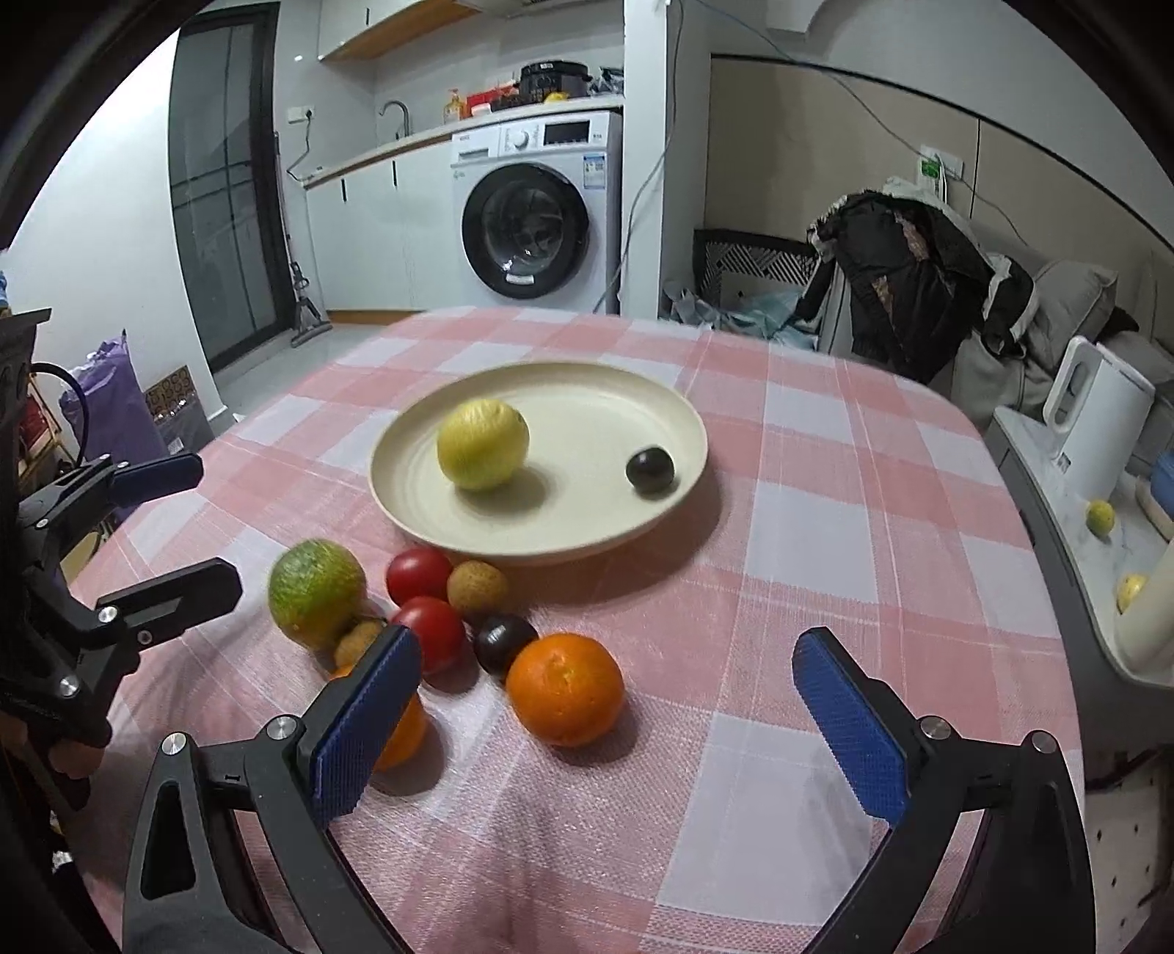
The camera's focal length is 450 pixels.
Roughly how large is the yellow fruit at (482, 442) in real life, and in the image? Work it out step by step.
Actual size ≈ 5.1 cm
Endpoints: (482, 398), (482, 492)
Size in the image = 492 - 398 = 94 px
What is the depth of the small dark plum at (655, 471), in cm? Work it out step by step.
Actual size ≈ 2.5 cm
Endpoints: (631, 484), (673, 463)
Size in the image = √((673 - 631)² + (484 - 463)²) = 47 px
Depth = focal length × actual size / size in the image = 450 × 2.5 / 47 = 23.9 cm
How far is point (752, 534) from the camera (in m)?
0.229
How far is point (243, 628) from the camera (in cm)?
17.3
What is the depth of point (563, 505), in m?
0.241
